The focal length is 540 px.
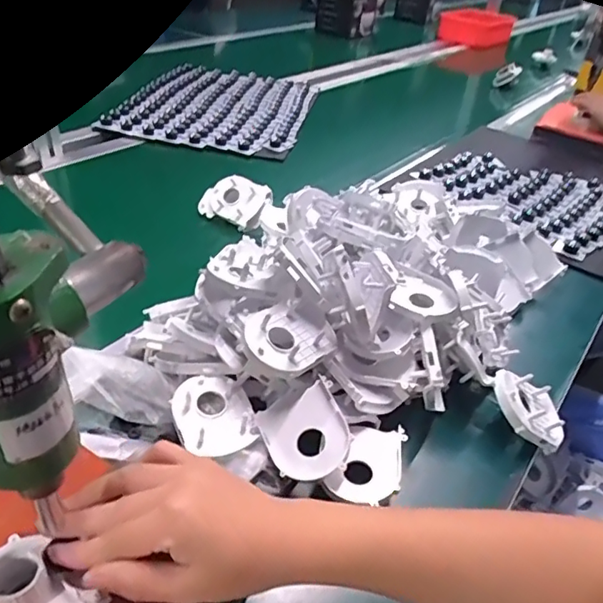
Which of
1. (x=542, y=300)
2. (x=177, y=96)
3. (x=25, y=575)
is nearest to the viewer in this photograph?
(x=25, y=575)

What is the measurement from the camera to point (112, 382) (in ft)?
1.541

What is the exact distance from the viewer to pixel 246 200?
2.399 feet

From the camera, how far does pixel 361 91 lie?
1562mm

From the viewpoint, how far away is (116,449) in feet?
1.270

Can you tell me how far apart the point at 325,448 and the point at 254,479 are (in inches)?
2.40

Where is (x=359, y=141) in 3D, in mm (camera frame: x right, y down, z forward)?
(181, -498, 1669)

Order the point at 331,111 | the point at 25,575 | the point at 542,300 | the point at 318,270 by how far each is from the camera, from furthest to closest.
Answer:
the point at 331,111, the point at 542,300, the point at 318,270, the point at 25,575

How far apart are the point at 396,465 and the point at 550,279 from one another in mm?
379

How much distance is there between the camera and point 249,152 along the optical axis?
936 millimetres

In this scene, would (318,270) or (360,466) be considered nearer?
(360,466)

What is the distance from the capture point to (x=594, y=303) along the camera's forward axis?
2.271 feet

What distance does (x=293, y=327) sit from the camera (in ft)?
1.546

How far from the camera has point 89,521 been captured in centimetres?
30.1

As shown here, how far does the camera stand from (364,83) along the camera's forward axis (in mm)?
1537

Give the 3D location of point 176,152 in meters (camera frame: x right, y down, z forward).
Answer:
(-0.215, -0.255, 0.920)

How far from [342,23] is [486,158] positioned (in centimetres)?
91.0

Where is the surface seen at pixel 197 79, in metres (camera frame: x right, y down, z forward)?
(-0.224, -0.477, 1.157)

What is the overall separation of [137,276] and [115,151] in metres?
0.706

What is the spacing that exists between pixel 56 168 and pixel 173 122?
0.225m

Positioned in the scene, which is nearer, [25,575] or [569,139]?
[25,575]

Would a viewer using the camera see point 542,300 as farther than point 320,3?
No

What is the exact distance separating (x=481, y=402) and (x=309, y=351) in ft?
0.671
